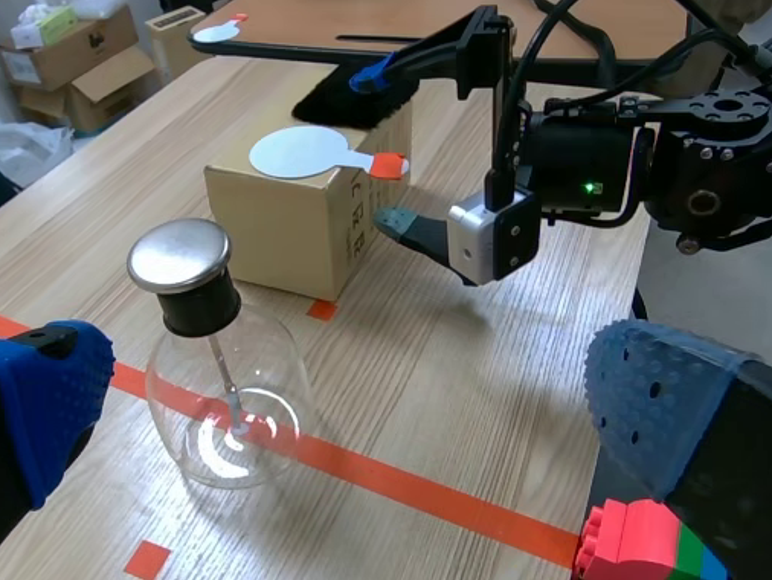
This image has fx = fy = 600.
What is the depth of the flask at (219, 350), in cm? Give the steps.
Actual span ≈ 7.7 cm
Edges: (146, 375), (284, 329)
Span in the image = √((284 - 146)² + (375 - 329)²) = 145 px
Distance from the camera = focal length · actual span / span in the image = 600 · 7.7 / 145 = 31.9 cm
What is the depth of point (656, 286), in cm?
145.5
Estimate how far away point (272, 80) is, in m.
0.75
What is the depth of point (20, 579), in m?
0.33
